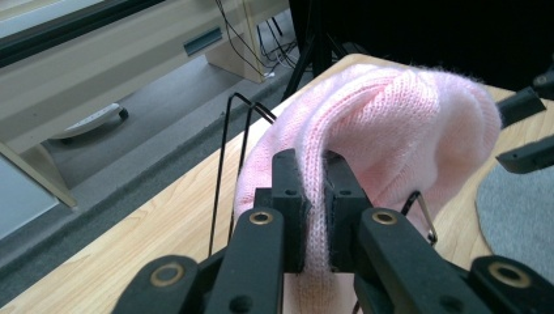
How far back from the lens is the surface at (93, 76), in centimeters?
I'd say 110.2cm.
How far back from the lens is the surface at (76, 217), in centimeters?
I'd say 119.8cm.
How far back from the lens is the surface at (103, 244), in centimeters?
I'd say 36.4cm.
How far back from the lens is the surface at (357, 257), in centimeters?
I'd say 7.7cm.
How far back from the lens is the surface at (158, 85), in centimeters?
I'd say 189.9cm.
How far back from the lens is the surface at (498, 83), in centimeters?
I'd say 116.0cm.
